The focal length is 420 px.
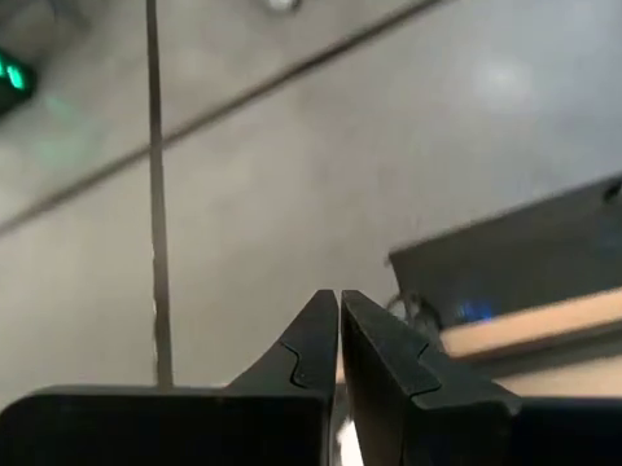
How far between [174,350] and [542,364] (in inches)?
52.38

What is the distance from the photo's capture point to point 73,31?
247.1 centimetres

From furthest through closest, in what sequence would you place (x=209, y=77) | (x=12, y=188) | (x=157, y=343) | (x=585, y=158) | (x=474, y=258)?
1. (x=12, y=188)
2. (x=209, y=77)
3. (x=157, y=343)
4. (x=585, y=158)
5. (x=474, y=258)

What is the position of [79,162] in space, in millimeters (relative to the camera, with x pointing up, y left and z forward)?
(350, 1145, 2010)

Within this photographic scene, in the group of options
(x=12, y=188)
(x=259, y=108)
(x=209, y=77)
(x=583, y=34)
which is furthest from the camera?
(x=12, y=188)

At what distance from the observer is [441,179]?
4.027 feet

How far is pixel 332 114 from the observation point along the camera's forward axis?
145.7cm

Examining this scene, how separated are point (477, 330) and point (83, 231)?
1906 mm

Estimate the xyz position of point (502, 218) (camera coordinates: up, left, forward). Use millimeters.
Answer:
(23, -292, 658)

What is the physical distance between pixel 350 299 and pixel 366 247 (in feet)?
3.805

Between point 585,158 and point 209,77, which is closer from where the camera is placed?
point 585,158

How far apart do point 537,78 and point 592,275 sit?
0.862m

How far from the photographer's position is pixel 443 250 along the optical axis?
0.666 meters

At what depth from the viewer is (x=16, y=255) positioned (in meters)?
1.984

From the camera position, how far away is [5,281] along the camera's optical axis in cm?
195.3

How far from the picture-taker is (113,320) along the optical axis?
1571 mm

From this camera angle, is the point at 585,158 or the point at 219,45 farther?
the point at 219,45

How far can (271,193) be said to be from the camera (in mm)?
1450

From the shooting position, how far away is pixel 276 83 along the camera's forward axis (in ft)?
5.304

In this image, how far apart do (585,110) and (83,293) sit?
72.83 inches

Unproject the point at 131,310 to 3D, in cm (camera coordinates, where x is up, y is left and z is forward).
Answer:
(-29.3, 68.2, 155.0)

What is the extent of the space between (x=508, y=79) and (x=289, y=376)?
1.394m

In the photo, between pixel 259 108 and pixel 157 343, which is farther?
pixel 259 108
